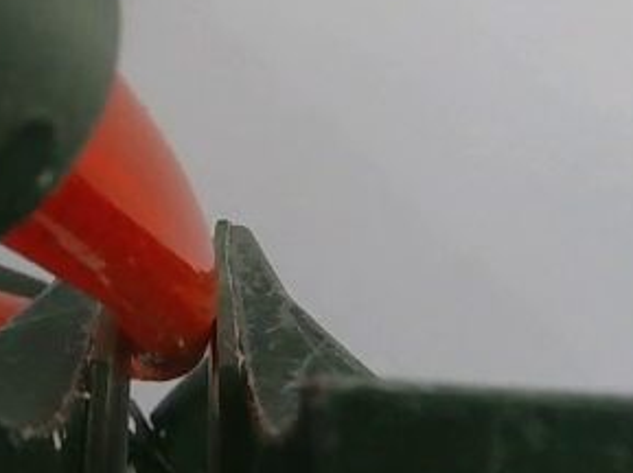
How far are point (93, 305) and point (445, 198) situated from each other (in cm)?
66.2

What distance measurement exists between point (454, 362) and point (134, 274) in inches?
26.02

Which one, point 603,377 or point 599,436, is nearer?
point 599,436

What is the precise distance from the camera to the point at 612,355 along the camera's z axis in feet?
2.342

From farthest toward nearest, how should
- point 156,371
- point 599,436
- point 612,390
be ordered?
point 612,390, point 156,371, point 599,436

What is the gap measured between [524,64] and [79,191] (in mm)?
727

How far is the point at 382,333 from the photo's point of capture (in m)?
0.739

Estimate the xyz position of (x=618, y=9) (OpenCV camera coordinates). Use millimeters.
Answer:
(251, -191, 750)

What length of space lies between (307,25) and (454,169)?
0.613 ft

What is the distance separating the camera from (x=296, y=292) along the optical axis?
75.3 cm

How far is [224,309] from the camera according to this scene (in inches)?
4.06

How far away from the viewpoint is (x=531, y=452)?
3.6 cm

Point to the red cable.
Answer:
[132,206]

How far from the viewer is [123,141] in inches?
2.99

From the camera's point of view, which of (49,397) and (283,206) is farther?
(283,206)

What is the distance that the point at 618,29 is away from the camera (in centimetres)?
74.8

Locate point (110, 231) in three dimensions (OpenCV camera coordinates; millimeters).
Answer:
(-19, 0, 77)

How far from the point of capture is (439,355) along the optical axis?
28.75 inches
